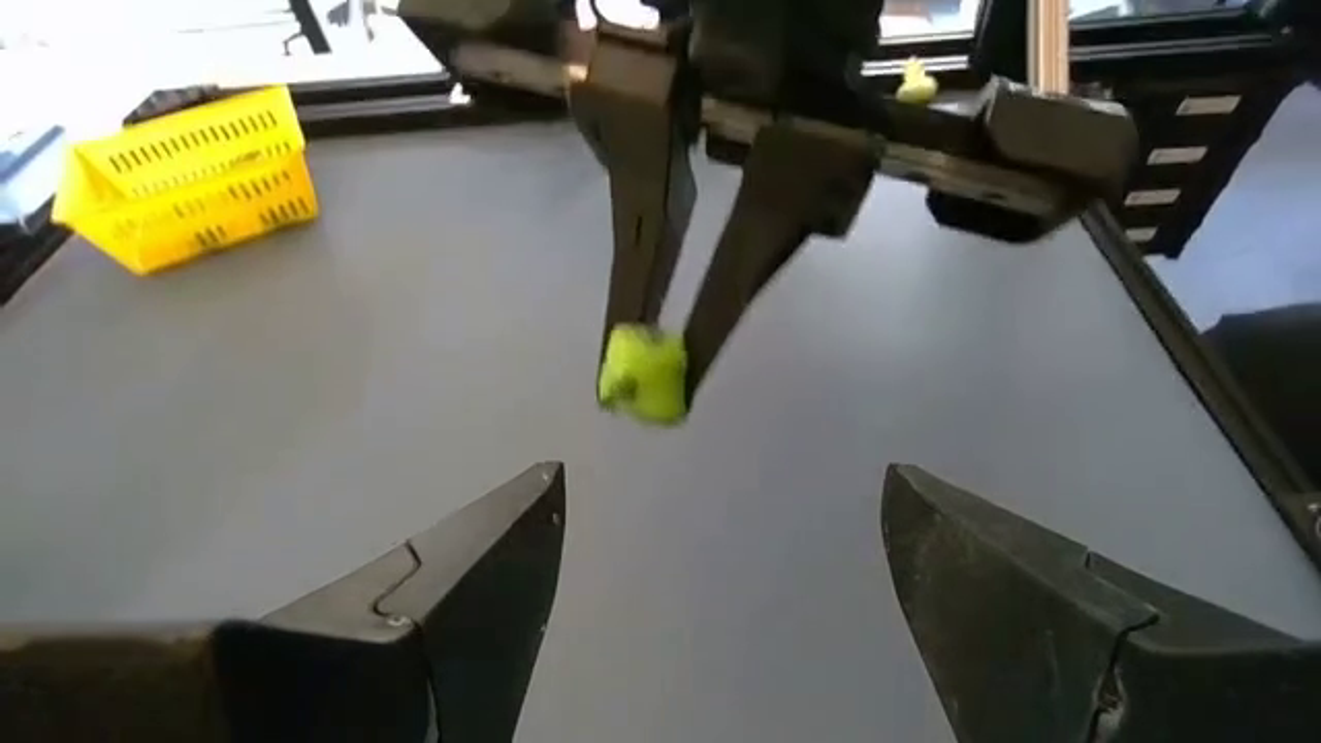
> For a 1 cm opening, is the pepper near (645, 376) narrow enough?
nope
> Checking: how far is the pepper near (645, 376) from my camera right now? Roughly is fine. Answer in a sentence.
The camera is separated from the pepper near (645, 376) by 7 in.
